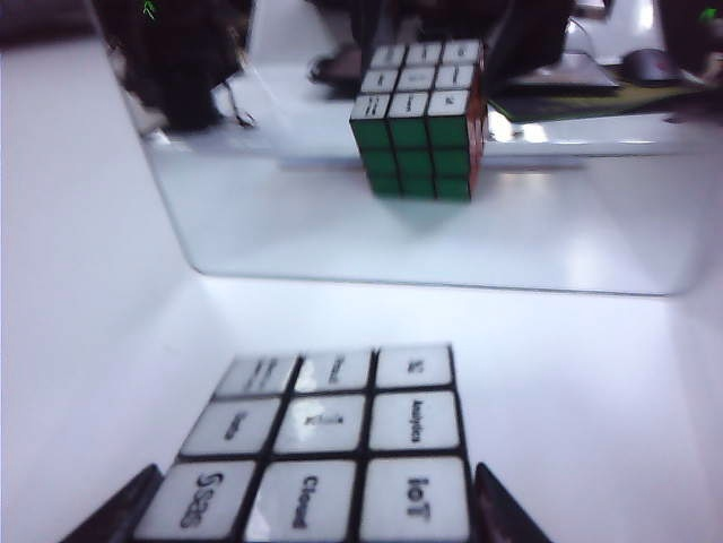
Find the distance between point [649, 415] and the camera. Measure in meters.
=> 0.163
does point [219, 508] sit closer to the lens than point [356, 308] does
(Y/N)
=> Y
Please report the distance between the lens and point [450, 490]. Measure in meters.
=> 0.080
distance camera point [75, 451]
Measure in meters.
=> 0.176
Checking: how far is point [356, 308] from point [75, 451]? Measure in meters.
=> 0.110
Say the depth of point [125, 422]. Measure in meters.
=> 0.182
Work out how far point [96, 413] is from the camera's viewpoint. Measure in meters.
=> 0.186
